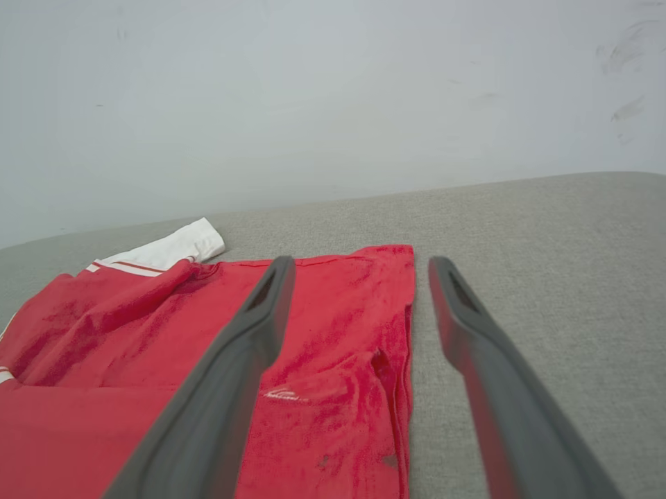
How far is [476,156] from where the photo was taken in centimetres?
55.0

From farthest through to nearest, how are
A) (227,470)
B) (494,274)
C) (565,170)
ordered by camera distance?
(565,170), (494,274), (227,470)

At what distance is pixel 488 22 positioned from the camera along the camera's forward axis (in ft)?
1.445

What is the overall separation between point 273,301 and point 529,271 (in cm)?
25.1

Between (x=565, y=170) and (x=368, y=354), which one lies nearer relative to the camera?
(x=368, y=354)

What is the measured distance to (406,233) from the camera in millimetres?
347

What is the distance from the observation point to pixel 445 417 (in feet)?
0.619

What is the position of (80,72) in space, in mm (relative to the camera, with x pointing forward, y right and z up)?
(572, -421, 297)

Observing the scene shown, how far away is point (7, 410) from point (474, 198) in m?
0.459

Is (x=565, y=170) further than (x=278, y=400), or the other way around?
(x=565, y=170)

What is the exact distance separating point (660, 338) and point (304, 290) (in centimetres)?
25.8

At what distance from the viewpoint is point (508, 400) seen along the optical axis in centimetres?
6.0

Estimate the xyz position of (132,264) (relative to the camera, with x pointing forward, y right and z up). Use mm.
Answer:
(377, -216, -16)

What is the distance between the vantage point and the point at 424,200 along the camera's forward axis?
16.18 inches

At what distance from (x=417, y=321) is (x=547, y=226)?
0.176m

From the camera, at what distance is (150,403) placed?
0.231m

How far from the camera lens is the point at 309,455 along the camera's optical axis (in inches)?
7.34

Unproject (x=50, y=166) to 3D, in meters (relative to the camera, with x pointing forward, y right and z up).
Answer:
(0.697, -0.569, 0.167)

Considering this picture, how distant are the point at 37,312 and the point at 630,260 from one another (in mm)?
528

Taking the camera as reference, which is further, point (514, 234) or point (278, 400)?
point (514, 234)

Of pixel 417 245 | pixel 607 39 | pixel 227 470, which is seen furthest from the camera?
pixel 607 39

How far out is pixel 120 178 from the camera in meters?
0.682

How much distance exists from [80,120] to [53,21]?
0.157 metres
